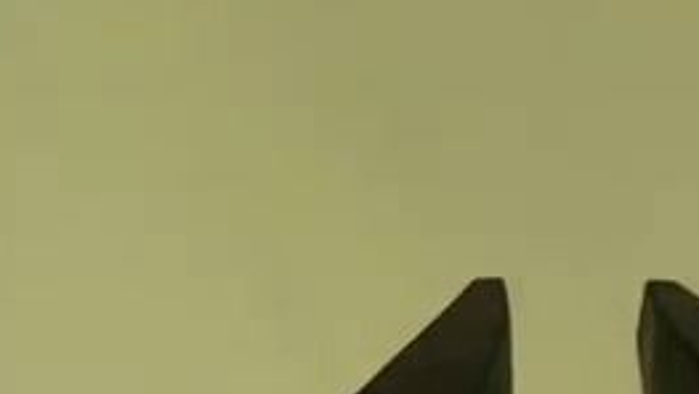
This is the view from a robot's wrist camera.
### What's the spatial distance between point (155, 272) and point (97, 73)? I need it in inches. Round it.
around 2 in

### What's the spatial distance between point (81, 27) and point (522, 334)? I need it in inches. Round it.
around 5 in

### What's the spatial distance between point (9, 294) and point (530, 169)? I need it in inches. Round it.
around 5 in

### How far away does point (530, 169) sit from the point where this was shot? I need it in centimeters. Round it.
around 20 cm

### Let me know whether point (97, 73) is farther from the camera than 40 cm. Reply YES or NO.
NO

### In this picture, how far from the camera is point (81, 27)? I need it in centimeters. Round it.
around 20 cm

